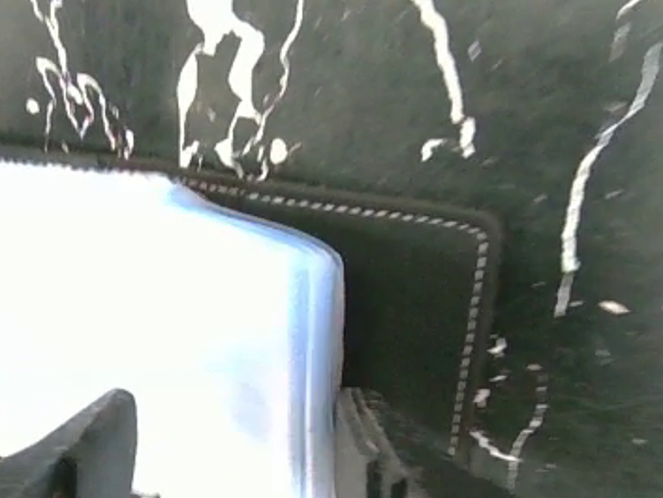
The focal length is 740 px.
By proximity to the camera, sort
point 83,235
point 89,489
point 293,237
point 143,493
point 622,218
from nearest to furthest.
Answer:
point 89,489 → point 622,218 → point 293,237 → point 83,235 → point 143,493

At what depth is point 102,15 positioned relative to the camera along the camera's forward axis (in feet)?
0.584

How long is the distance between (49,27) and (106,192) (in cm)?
4.3

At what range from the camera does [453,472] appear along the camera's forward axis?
99mm

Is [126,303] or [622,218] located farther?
[126,303]

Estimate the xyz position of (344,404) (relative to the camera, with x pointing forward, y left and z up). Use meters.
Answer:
(0.160, -0.003, -0.034)

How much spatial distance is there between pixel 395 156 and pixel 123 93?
0.231 feet

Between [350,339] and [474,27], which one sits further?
[350,339]

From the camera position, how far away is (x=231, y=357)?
17.8 centimetres

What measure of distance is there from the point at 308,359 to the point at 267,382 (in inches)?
0.53

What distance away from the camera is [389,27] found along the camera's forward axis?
155 millimetres

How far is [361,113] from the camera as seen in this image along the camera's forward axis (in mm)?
162

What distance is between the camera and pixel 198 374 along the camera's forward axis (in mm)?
184

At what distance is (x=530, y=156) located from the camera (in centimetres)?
15.2

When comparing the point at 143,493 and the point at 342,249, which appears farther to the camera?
the point at 143,493

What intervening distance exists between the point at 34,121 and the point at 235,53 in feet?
0.210

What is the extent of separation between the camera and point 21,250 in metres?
0.201

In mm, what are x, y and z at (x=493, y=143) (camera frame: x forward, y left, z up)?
(154, -32, 21)

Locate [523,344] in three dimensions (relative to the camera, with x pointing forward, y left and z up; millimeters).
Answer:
(164, -42, -21)

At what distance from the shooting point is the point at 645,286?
0.151 m

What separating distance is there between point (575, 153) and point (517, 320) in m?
0.037

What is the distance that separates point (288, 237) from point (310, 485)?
0.062m

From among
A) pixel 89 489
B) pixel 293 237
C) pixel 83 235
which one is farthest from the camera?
pixel 83 235
